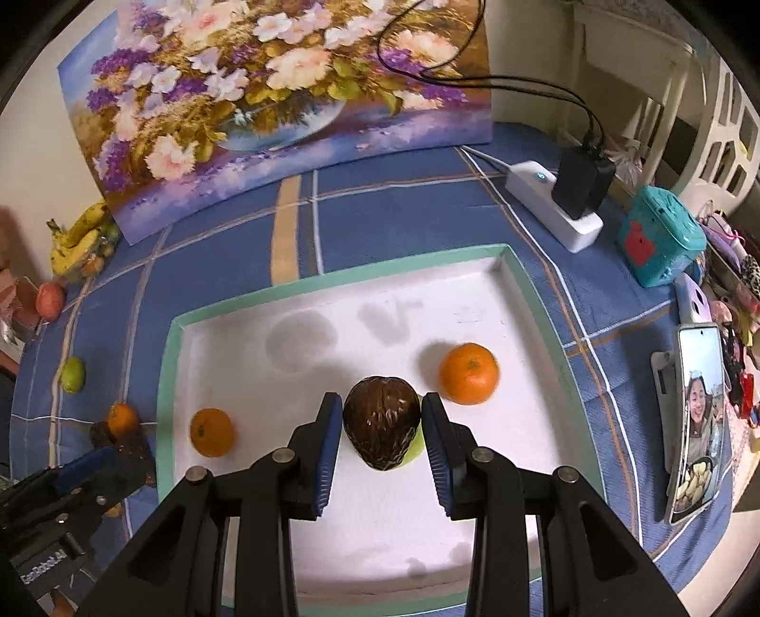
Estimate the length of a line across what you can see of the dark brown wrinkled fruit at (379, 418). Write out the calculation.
Actual size: about 3.8 cm
Endpoints: (361, 456), (399, 378)
Size in the image = sqrt((399 - 361)^2 + (456 - 378)^2) = 87 px
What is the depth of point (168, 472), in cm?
15.5
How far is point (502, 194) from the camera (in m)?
0.28
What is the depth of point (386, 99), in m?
0.28
